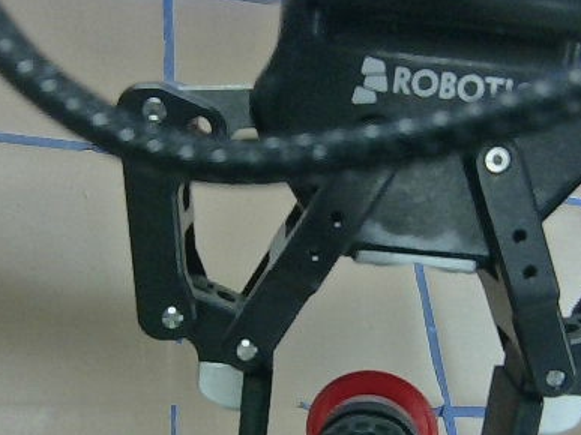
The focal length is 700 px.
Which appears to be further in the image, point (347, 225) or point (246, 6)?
point (246, 6)

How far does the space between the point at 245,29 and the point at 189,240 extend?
0.619 m

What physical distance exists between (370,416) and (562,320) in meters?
0.059

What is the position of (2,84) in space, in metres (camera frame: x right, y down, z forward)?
(-0.257, -0.118, 0.640)

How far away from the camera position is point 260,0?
802mm

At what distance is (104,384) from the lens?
528 mm

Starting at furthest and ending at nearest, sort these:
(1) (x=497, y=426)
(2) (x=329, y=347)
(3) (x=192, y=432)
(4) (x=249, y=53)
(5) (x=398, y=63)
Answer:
(4) (x=249, y=53) → (2) (x=329, y=347) → (3) (x=192, y=432) → (1) (x=497, y=426) → (5) (x=398, y=63)

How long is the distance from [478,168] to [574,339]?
5.2 centimetres

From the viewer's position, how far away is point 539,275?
6.49 inches

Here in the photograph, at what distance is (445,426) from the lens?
1.953 ft

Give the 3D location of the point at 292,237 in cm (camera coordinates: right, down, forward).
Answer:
(0.0, 0.5, 17.0)

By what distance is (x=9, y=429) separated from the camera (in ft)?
1.612

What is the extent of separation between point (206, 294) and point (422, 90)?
0.076 meters

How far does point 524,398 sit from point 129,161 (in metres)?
0.126

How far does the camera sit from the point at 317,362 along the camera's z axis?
1.938ft

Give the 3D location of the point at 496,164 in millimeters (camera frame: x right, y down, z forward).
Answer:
(47, -12, 159)

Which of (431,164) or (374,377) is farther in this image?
(374,377)

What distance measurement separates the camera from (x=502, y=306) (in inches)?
6.82

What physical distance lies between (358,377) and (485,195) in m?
0.074

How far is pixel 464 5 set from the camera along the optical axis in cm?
13.9

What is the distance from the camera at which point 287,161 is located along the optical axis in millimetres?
96

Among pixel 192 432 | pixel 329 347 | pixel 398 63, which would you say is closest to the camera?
pixel 398 63
